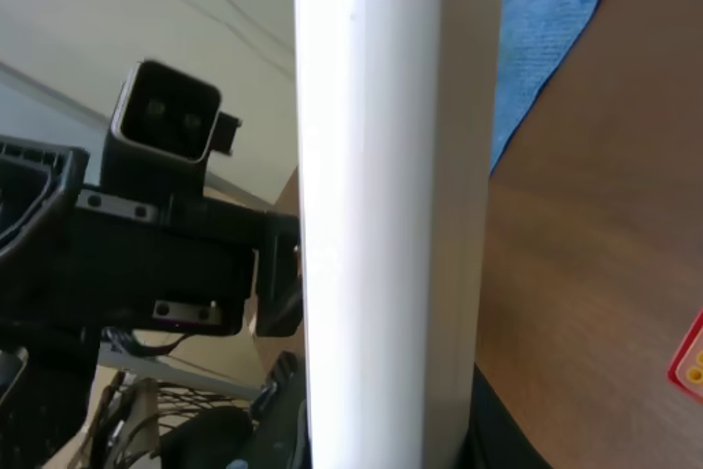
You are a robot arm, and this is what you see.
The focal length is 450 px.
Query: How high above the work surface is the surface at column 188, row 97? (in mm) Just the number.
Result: 291
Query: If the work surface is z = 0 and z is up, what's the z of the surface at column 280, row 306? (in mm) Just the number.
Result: 214
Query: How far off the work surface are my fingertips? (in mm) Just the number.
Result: 247
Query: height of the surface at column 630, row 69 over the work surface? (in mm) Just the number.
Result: 0
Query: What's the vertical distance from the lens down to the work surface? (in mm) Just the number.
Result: 313
